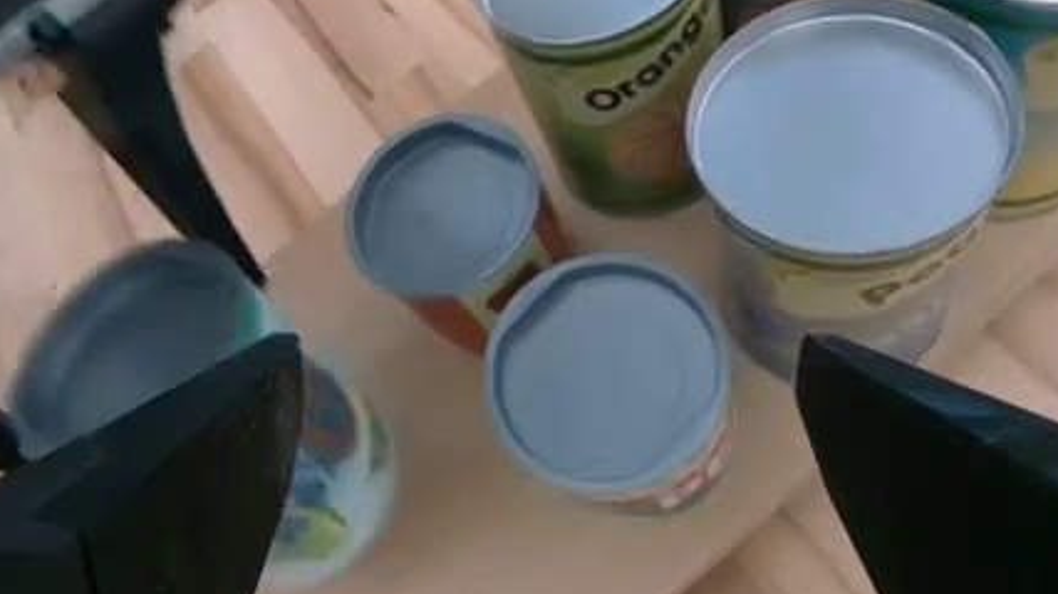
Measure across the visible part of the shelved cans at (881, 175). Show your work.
Actual span ~ 6.0 cm
Edge pixels: (710, 199), (1014, 157)
Span in pixels = sqrt((1014 - 710)**2 + (199 - 157)**2) = 307 px
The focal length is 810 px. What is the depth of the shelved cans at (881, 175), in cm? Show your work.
Depth = focal length * actual span / span in pixels = 810 * 6.0 / 307 = 15.8 cm
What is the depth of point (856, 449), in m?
0.093
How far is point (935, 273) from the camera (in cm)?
18.1
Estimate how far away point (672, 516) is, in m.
0.241
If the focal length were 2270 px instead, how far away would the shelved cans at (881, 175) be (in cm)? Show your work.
Depth = focal length * actual span / span in pixels = 2270 * 6.0 / 307 = 44.4 cm
